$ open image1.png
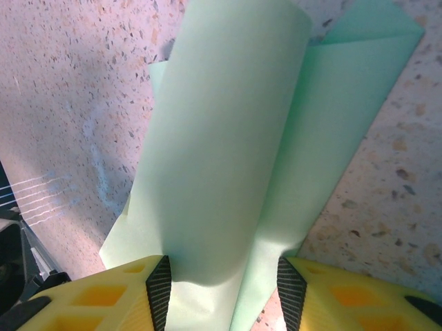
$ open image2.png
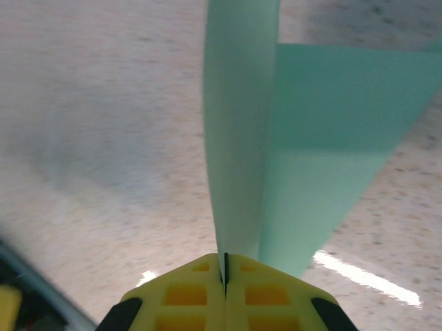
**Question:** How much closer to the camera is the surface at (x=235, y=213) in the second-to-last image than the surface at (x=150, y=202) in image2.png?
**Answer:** 152 millimeters

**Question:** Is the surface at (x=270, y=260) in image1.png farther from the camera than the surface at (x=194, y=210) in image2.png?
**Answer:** no

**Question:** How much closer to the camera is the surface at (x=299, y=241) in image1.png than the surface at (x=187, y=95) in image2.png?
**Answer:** 115 millimeters

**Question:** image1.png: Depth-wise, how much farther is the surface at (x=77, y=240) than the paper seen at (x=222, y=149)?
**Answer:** 218 millimeters

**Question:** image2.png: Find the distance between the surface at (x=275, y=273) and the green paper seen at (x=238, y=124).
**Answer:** 120 millimeters

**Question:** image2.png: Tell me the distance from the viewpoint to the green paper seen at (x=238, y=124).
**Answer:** 180 millimeters

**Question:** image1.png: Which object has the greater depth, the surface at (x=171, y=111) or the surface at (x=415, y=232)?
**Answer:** the surface at (x=171, y=111)

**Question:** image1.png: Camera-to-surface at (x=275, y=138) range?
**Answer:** 73 millimeters

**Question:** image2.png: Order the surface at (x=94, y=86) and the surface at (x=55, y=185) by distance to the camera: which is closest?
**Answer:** the surface at (x=94, y=86)

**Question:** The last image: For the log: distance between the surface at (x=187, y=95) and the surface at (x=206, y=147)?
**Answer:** 41 millimeters

